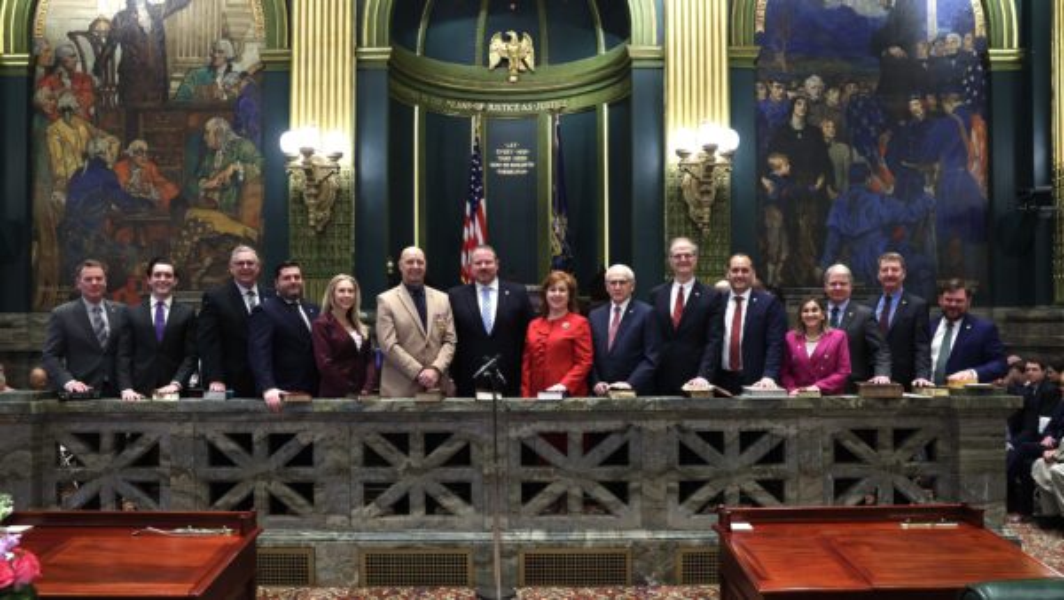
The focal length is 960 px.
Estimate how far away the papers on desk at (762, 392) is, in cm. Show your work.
Endpoints: (742, 391), (788, 393)
Physical span ≈ 25.2 cm
Span in the image = √((788 - 742)² + (393 - 391)²) = 46 px
Depth = focal length × physical span / span in the image = 960 × 25.2 / 46 = 525.9 cm
